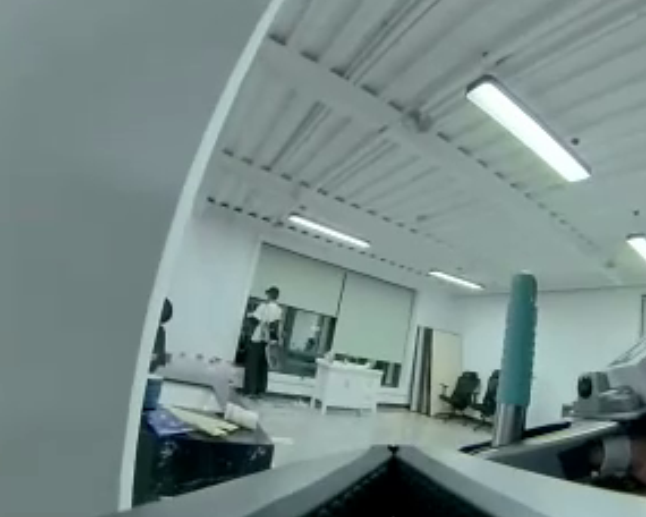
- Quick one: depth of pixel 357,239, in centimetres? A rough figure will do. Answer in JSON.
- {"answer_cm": 462}
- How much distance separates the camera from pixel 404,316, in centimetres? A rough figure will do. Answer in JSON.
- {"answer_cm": 512}
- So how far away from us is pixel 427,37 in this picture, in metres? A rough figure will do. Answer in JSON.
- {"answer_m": 1.77}
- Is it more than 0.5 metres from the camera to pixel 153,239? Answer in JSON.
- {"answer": false}
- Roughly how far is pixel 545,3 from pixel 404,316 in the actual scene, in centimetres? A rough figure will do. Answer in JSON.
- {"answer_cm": 445}
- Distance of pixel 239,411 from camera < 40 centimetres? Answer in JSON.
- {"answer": false}
